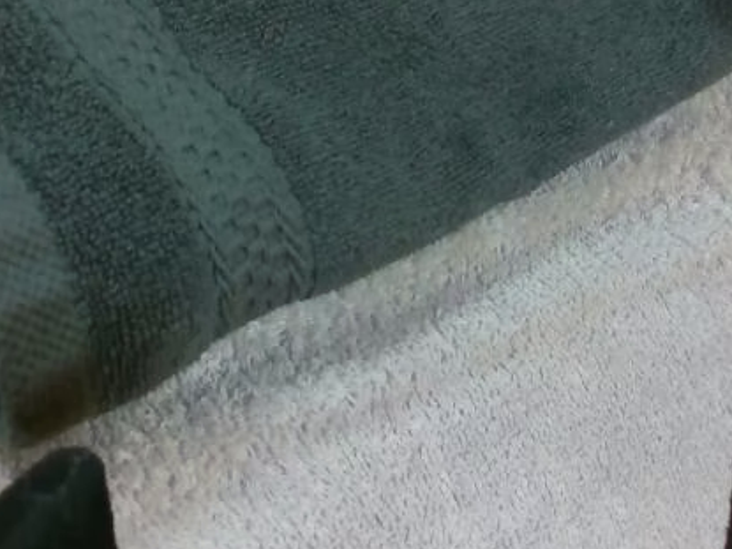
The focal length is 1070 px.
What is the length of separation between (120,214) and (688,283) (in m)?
0.20

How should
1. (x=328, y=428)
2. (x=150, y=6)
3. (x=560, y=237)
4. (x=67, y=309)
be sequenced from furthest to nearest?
1. (x=560, y=237)
2. (x=328, y=428)
3. (x=150, y=6)
4. (x=67, y=309)

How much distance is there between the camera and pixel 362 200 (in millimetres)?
241

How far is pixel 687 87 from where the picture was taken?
0.32m

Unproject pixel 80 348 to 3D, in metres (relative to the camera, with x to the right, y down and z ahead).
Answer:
(-0.051, 0.013, 0.194)

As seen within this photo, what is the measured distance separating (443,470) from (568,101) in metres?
0.10

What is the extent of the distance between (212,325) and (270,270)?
17mm

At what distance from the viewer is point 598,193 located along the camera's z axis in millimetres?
318

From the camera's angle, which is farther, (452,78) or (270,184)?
(452,78)

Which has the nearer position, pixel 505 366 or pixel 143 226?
pixel 143 226

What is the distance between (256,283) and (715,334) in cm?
18.3

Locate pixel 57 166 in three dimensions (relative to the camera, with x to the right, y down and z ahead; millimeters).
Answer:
(-56, -20, 196)

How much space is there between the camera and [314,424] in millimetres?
254

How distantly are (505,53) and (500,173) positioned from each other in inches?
1.24

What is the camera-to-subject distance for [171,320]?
20.7cm

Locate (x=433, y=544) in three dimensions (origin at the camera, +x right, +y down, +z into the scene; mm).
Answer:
(17, 68, 273)

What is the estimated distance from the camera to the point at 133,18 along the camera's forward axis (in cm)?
21.6

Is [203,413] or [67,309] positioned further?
[203,413]

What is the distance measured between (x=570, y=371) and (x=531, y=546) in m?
0.05

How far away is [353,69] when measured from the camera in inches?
9.83

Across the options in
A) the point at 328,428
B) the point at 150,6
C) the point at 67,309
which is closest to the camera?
the point at 67,309

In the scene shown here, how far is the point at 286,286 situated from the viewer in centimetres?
22.9

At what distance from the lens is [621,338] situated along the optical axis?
0.32m
